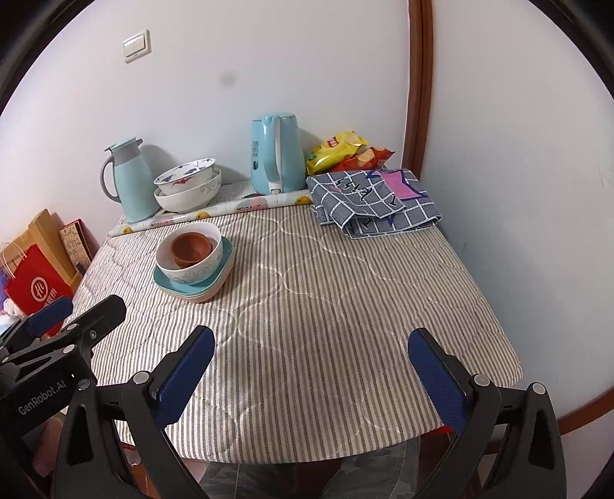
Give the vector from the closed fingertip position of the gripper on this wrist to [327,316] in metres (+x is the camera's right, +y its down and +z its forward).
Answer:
(0.021, 0.043, 0.210)

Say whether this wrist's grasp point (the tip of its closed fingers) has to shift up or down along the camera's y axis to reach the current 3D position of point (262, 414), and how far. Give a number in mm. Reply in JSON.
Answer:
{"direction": "down", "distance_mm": 148}

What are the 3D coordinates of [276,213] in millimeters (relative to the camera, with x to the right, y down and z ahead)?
(-82, -110, 533)

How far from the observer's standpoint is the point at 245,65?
45.0 cm

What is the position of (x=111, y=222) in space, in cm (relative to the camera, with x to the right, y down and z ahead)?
(-76.7, -14.9, 65.1)

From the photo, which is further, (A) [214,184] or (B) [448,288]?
(A) [214,184]

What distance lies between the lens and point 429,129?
57.6 centimetres

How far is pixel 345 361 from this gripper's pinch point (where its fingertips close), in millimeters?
189

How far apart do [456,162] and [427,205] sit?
0.194 meters

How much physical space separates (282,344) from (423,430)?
221 millimetres

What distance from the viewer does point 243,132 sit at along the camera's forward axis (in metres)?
0.583

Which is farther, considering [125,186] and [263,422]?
[125,186]

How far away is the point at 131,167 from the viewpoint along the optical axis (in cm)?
45.7

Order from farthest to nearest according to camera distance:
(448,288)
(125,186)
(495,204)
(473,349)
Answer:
(125,186) > (495,204) > (448,288) > (473,349)

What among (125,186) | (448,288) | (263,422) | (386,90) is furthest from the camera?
(386,90)

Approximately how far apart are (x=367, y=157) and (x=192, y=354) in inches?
21.71

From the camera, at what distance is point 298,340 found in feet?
1.017

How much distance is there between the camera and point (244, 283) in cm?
39.0

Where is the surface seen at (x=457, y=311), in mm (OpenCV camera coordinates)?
(239, 82, 330)

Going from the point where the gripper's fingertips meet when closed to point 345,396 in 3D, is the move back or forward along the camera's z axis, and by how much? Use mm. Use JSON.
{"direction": "forward", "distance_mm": 125}

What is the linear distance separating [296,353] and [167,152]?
67.1 centimetres

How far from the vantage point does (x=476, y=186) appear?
17.82 inches

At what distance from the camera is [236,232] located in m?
0.489

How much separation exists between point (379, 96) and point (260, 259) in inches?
23.17

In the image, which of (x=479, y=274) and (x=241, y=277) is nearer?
(x=241, y=277)

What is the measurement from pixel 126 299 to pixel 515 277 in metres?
0.807

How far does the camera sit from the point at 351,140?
557mm
